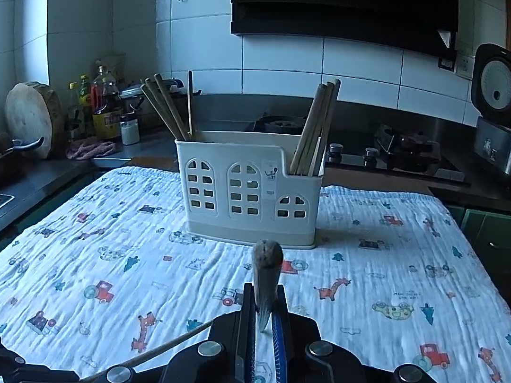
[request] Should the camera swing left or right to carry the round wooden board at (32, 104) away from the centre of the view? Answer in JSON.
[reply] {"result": "right"}
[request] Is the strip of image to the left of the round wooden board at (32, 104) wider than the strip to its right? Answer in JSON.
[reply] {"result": "no"}
